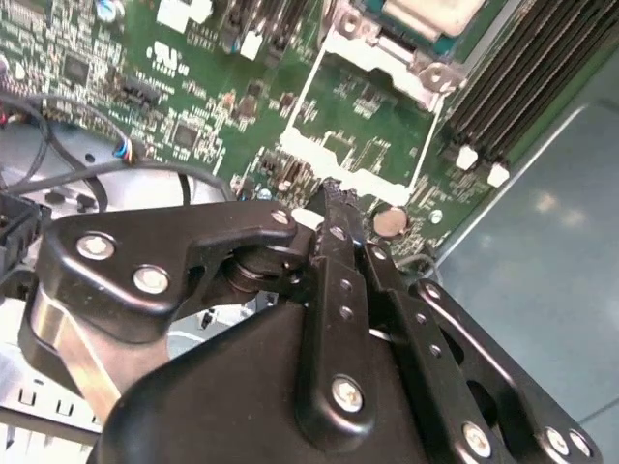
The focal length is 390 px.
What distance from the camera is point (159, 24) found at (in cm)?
17.3

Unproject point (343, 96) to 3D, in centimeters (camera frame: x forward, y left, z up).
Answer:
(18.9, -1.8, 6.6)

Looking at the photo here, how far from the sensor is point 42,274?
65 mm

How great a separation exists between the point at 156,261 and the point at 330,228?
6.3cm

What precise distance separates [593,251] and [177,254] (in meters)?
0.15

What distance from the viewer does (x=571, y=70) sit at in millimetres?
178

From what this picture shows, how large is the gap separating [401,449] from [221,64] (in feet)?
0.57

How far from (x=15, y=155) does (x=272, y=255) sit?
19.0 cm

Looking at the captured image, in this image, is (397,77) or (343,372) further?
(397,77)

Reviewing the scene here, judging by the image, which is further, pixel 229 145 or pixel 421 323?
pixel 229 145

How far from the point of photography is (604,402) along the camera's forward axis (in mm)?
138

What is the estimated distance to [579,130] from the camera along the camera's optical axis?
17.7 centimetres

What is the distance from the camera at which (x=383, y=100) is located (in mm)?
189

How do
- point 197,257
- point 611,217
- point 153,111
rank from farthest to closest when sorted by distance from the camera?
point 153,111, point 611,217, point 197,257

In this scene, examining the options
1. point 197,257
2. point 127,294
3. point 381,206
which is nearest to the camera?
point 127,294

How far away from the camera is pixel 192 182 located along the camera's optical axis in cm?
22.9

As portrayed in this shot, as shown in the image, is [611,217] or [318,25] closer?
[611,217]

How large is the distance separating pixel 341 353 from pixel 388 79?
15.2 cm

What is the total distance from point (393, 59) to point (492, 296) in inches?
4.80

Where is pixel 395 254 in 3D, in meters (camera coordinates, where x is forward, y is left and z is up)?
(0.242, -0.055, -0.015)

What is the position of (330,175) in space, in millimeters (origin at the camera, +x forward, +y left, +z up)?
(160, -9, 23)

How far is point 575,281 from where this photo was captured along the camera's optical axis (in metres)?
0.15

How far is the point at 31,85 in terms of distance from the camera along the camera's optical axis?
0.620ft
